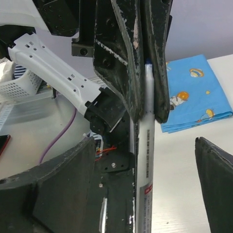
> How far would the fingers have to move in a straight line to touch the marker near x=145, y=145?
Around 2.5 centimeters
